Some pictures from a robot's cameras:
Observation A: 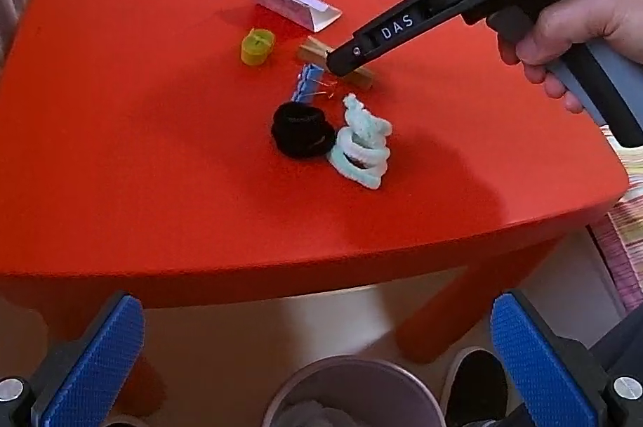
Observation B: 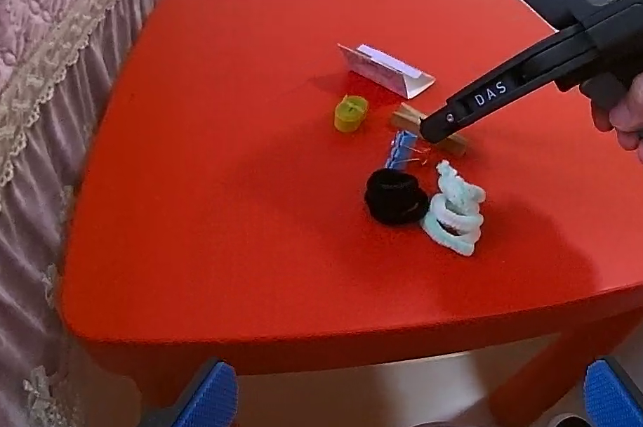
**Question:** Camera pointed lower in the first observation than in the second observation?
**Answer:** yes

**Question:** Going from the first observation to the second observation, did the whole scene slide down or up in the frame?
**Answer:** down

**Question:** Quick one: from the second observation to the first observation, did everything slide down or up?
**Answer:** up

